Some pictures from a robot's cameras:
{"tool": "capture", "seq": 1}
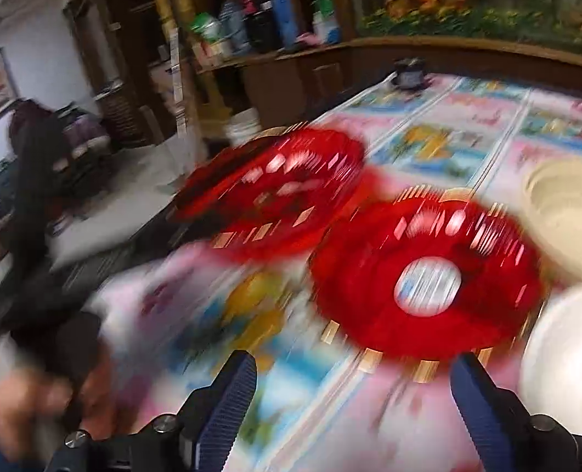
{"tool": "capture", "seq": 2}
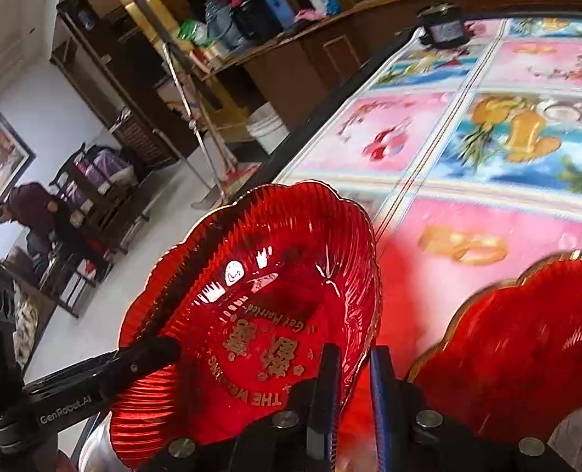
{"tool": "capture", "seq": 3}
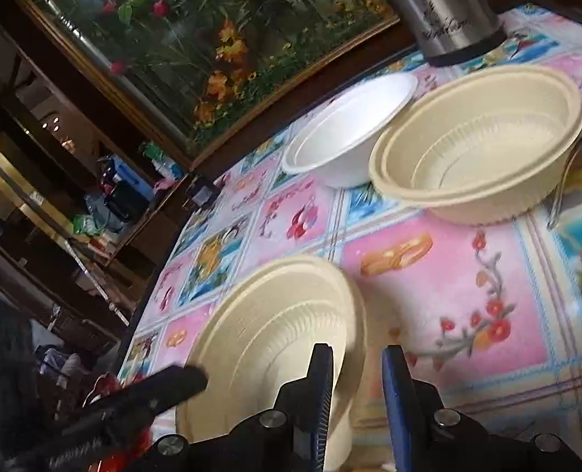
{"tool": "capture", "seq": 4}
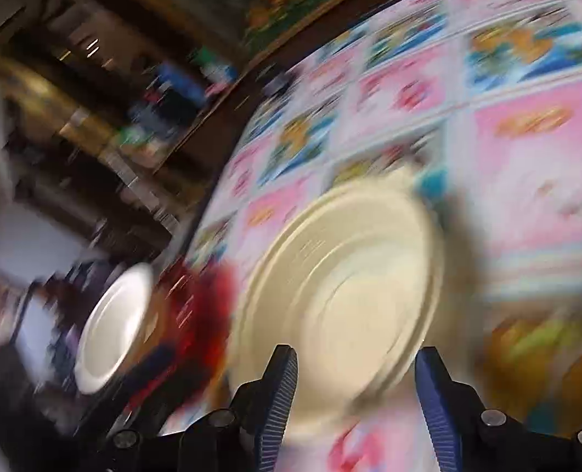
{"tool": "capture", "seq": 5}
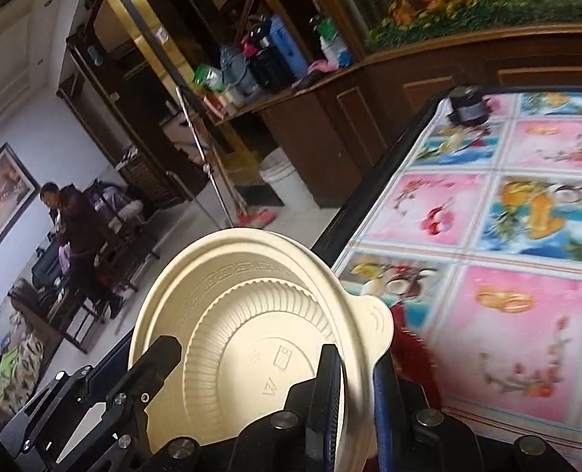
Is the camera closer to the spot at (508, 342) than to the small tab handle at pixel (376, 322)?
no
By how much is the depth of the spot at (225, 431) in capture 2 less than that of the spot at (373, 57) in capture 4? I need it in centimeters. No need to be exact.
24cm
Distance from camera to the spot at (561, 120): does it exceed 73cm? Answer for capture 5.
no
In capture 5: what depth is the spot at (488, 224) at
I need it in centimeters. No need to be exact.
31cm
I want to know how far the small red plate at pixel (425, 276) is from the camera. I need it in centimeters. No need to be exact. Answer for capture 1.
23cm
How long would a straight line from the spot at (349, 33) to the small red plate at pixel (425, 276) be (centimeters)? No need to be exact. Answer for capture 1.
149cm
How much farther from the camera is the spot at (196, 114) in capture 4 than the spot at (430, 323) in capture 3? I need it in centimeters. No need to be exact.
158cm
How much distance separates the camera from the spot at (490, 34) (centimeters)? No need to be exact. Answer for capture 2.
34cm
